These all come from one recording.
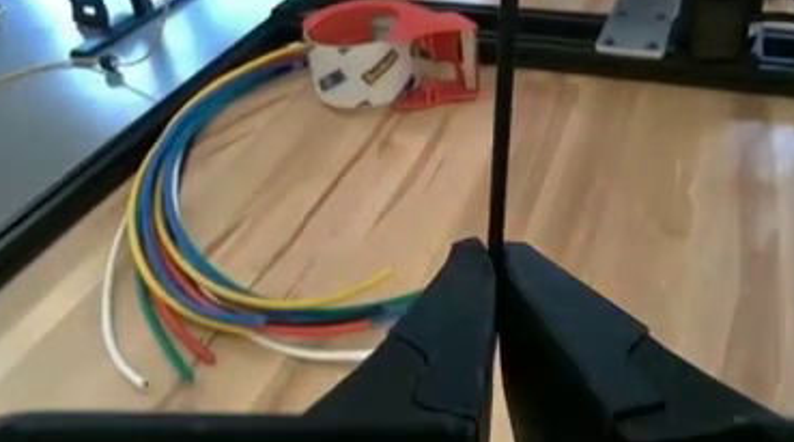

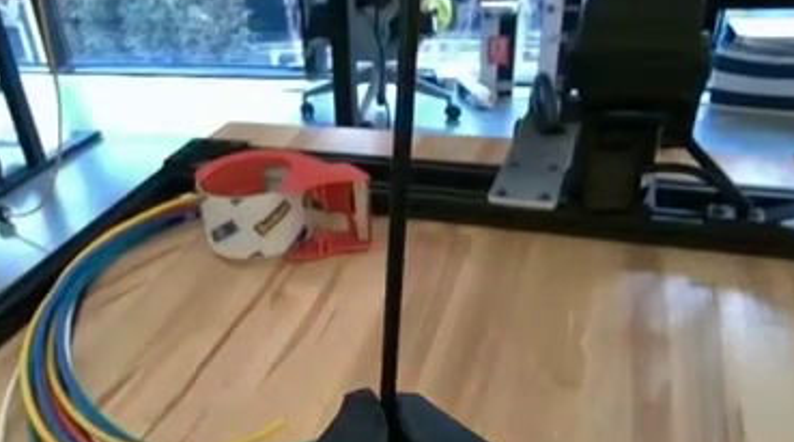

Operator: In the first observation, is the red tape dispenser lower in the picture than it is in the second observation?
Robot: no
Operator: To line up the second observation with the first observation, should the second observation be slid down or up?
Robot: up
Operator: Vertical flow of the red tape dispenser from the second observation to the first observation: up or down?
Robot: up
